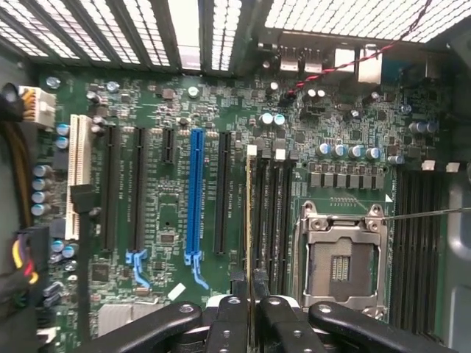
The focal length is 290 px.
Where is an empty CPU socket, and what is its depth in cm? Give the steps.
Position in the image: (338, 257)
Opposite edges: (294, 255), (386, 259)
Size in the image = sqrt((386 - 294)^2 + (259 - 255)^2) = 92 px
Actual size ≈ 7.6 cm
Depth = focal length * actual size / size in the image = 290 * 7.6 / 92 = 24.0 cm
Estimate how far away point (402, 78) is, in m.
0.232
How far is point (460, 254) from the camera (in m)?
0.229
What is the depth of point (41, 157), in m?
0.208
